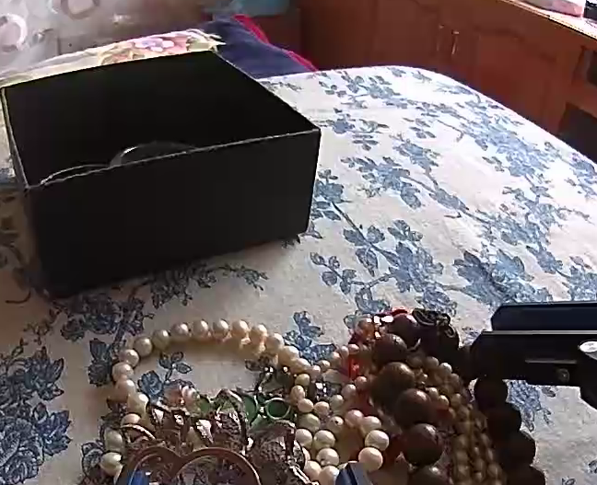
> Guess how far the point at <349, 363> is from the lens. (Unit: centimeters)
about 20.8 cm
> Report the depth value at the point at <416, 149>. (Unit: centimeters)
about 38.0 cm
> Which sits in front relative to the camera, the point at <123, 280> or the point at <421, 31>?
the point at <123, 280>
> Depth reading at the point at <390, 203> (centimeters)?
about 31.7 cm
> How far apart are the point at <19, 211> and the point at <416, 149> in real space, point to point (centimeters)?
about 25.4 cm
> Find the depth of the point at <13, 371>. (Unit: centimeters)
about 19.2 cm
